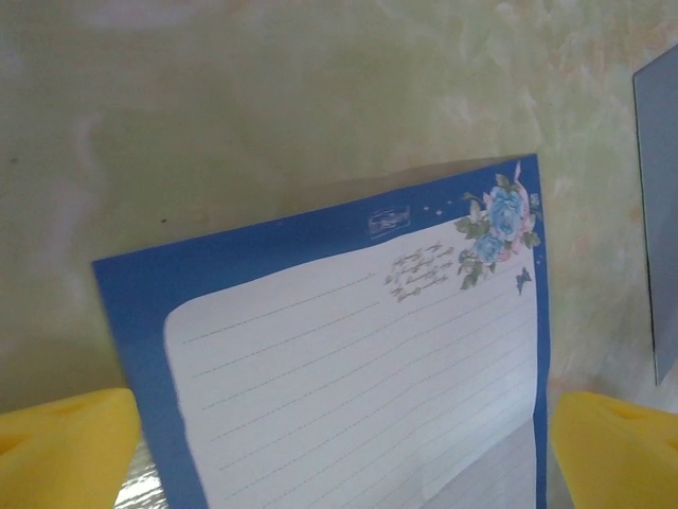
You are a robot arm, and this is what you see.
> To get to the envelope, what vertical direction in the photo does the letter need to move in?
up
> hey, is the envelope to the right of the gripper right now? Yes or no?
yes
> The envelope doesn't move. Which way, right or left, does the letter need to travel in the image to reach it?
right
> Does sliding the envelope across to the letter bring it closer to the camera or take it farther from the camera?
closer
